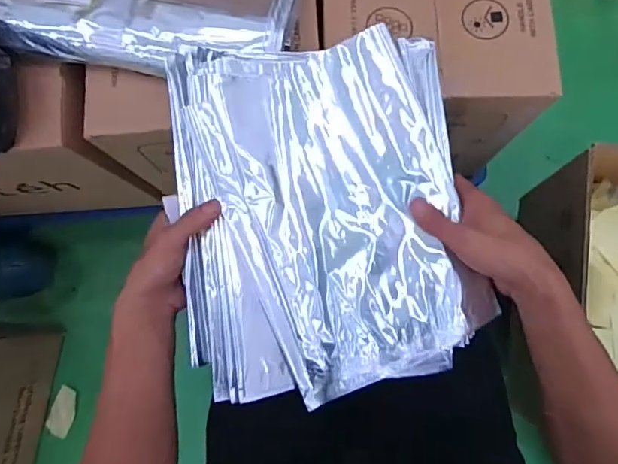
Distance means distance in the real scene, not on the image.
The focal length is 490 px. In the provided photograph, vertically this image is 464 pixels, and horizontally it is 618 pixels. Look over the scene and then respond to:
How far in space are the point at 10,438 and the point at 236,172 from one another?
0.72m

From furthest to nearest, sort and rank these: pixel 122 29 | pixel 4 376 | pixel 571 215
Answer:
pixel 4 376 > pixel 571 215 > pixel 122 29

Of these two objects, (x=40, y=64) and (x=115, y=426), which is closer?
(x=115, y=426)

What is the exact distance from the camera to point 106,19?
0.50 metres

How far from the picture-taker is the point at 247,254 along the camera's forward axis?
45.2 centimetres

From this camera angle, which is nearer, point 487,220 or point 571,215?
point 487,220

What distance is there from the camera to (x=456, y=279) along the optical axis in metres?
0.44

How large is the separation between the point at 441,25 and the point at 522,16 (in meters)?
0.09

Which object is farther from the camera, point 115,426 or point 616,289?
point 616,289

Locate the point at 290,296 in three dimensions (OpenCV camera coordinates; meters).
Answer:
(-0.016, 0.058, 0.457)

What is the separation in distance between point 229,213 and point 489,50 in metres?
0.35

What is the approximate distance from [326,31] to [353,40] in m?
0.09

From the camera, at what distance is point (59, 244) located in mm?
996

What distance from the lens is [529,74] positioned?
52.3 centimetres

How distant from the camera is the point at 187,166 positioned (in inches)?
18.26

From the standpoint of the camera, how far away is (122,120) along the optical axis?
0.54 metres

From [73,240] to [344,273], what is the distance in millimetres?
729

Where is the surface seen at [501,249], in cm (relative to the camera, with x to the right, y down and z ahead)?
(16.8, 1.4, 41.9)

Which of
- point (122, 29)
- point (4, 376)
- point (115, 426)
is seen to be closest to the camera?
point (115, 426)

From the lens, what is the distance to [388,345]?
1.458 ft

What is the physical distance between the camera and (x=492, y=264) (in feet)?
1.39

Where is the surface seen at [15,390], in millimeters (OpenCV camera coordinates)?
(-496, 265, 865)

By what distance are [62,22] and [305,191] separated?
1.041ft
